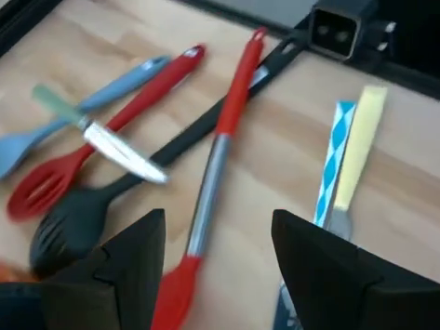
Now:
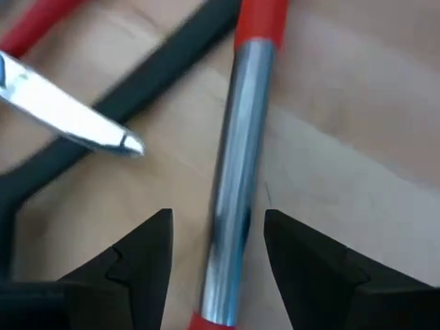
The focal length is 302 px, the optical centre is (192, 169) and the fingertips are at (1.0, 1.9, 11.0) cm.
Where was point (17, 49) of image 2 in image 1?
[115, 127]
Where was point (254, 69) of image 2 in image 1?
[221, 145]
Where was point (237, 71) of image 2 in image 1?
[214, 146]
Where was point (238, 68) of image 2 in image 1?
[214, 144]
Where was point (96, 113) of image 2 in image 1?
[147, 161]
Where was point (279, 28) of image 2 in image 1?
[233, 129]
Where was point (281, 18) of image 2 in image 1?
[235, 124]
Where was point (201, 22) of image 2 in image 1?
[202, 122]
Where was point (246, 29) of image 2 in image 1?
[219, 128]
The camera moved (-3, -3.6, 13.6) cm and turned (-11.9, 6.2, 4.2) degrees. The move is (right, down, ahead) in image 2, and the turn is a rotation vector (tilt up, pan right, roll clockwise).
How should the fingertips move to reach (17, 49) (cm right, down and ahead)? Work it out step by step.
Match in image 1: (115, 127)
Lens distortion: small
With the camera's turn undone = (115, 127) rotated by (11.9, -6.2, -4.2) degrees = (68, 65)
Disparity in x = 68 - 17 = 51 px
Pixels from centre = 68 - 192 = -124 px
Depth = (focal length · move right - pixels from centre · move ahead) / disparity = (302 · (-3) - (-124) · 13.6) / 51 = (-906 - (-1686.4)) / 51 = 780.4 / 51 = 15.3 cm
Right of the camera = (x - centre x) · depth / focal length = (17 - 192) · 15.3 / 302 = -8.9 cm
Down from the camera = (y - centre y) · depth / focal length = (49 - 169) · 15.3 / 302 = -6.1 cm
From the fingertips = (right, down, depth) - fingertips = (-8.9, -6.1, 15.3) - (1.0, 1.9, 11.0) = (-9.9, -8.0, 4.3) cm
Is that point where the fingertips would close? no
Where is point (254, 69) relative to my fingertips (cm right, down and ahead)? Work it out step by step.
Match in image 1: (221, 145)
Lens distortion: small
With the camera's turn undone = (221, 145) rotated by (11.9, -6.2, -4.2) degrees = (184, 79)
Disparity in x = 184 - 254 = -70 px
Pixels from centre = 184 - 192 = -8 px
Depth = (focal length · move right - pixels from centre · move ahead) / disparity = (302 · (-3) - (-8) · 13.6) / (-70) = (-906 - (-108.8)) / (-70) = -797.2 / (-70) = 11.4 cm
Right of the camera = (x - centre x) · depth / focal length = (254 - 192) · 11.4 / 302 = 2.3 cm
Down from the camera = (y - centre y) · depth / focal length = (69 - 169) · 11.4 / 302 = -3.8 cm
From the fingertips = (right, down, depth) - fingertips = (2.3, -3.8, 11.4) - (1.0, 1.9, 11.0) = (1.3, -5.7, 0.4) cm
Is that point where the fingertips would close? no
